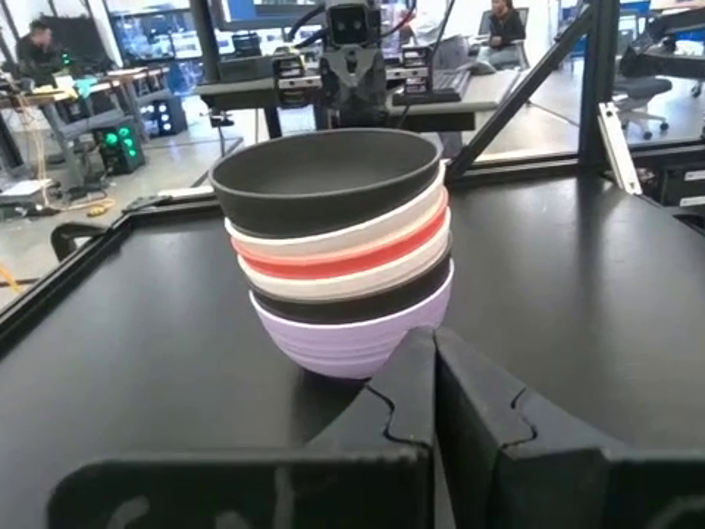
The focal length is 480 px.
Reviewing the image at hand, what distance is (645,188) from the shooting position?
0.73 m

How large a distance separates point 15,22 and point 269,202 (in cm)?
498.9

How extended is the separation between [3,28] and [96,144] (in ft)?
3.49

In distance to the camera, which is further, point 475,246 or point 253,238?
point 475,246

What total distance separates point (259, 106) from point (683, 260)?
41.60 inches

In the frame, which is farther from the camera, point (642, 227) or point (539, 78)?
point (539, 78)

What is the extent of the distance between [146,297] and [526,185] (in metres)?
0.54

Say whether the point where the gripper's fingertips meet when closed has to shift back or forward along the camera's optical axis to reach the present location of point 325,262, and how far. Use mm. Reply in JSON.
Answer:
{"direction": "forward", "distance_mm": 167}

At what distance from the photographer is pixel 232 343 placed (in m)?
0.43

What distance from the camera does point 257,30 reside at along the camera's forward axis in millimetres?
1235

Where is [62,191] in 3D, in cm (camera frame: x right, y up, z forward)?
(-235.2, 59.1, 403.4)

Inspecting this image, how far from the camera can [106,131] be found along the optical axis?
434.9cm

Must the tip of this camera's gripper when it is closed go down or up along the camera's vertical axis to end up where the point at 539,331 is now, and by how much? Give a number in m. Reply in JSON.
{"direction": "down", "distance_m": 0.036}

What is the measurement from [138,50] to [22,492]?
557.3cm

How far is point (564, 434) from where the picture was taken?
5.8 centimetres

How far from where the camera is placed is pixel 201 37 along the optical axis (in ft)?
3.97

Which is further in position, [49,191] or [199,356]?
[49,191]

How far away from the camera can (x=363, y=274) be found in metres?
0.28

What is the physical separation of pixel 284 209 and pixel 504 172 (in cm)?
54.5

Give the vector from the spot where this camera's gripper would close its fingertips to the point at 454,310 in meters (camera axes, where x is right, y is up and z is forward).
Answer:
(0.075, -0.022, 0.321)

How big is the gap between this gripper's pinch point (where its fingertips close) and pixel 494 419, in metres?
0.04

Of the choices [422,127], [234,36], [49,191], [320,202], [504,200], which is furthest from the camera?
[49,191]

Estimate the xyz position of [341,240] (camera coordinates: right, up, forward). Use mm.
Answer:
(-6, 14, 269)

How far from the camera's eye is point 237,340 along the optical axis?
1.437ft

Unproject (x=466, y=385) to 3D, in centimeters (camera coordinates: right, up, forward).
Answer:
(1.8, -1.9, 7.4)

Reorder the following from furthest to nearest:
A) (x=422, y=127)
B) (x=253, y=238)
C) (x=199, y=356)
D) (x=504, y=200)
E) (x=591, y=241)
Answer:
(x=422, y=127), (x=504, y=200), (x=591, y=241), (x=199, y=356), (x=253, y=238)

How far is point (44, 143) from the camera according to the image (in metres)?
4.20
